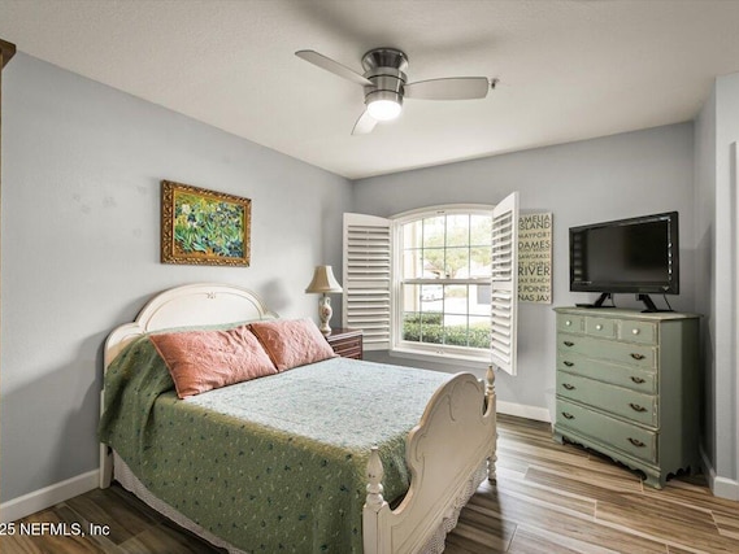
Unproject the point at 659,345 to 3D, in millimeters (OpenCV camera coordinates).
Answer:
(1836, 437, 2428)

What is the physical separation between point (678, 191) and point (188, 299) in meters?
3.84

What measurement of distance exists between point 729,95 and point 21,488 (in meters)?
4.63

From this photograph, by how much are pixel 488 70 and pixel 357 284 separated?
103 inches

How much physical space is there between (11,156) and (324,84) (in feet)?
5.74

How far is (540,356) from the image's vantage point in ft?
11.7

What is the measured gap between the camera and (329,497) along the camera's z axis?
1.44 m

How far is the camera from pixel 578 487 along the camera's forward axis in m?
2.45

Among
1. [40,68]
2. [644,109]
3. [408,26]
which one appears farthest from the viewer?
[644,109]

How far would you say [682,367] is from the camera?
2.51 metres

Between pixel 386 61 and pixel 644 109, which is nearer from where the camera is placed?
pixel 386 61

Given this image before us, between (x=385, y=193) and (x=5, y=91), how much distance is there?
322 cm

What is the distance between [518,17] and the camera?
1.80 meters

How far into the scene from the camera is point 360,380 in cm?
253

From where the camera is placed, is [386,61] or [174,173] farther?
[174,173]

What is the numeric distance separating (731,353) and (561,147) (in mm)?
2069

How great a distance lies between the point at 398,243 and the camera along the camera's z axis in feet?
14.9

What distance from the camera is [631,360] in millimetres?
2567

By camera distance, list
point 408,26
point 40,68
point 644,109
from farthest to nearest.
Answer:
point 644,109, point 40,68, point 408,26

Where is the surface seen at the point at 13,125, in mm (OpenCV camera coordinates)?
(-1904, -814, 2167)

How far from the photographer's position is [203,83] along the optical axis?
249cm

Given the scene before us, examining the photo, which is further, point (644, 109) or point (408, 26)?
point (644, 109)

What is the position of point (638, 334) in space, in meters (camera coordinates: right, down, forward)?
(1.77, 0.38, 2.53)
